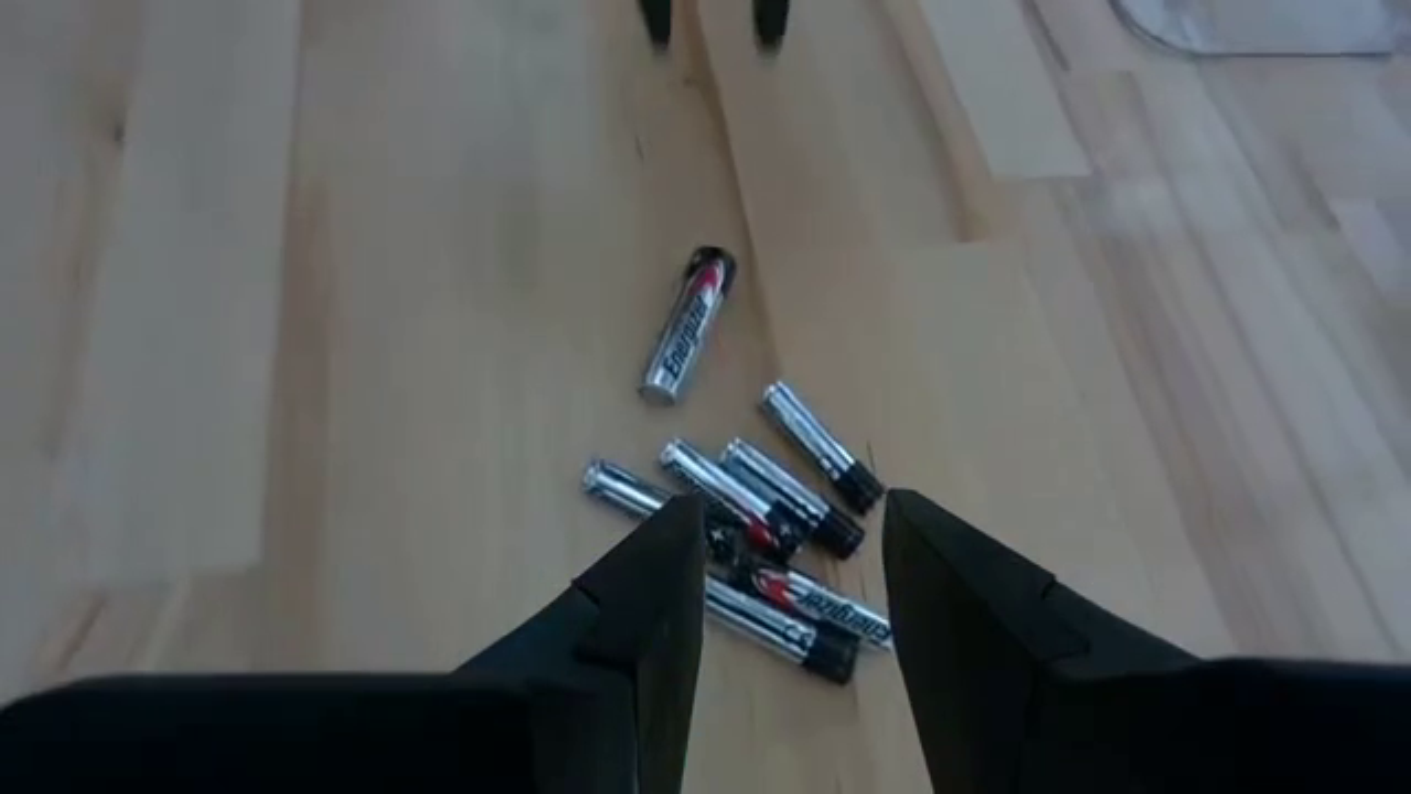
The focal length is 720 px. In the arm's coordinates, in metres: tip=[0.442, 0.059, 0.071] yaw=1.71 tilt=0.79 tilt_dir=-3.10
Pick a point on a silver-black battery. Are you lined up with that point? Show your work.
Silver-black battery: pixel (708, 279)
Where the gripper would land if it went straight down: (724, 599)
Offset right in the picture ≈ -0.004 m
Offset up in the picture ≈ 0.090 m
Picture right, in the arm's axes = (cos(yaw), sin(yaw)) = (cos(1.71), sin(1.71)) = (-0.139, 0.990)
Picture up, in the arm's axes = (-sin(yaw), cos(yaw)) = (-0.990, -0.139)
Move = offset right × picture right + offset up × picture up = -0.004 × (-0.139, 0.990) + 0.090 × (-0.990, -0.139) = (-0.089, -0.016) m
Target = tip + move = (0.442, 0.059) + (-0.089, -0.016) = (0.353, 0.043) m
Length of the move = √((-0.089)² + (-0.016)²) = 0.090 m
Lined up (within 0.02 m)? 0.090 ≥ 0.02, so no
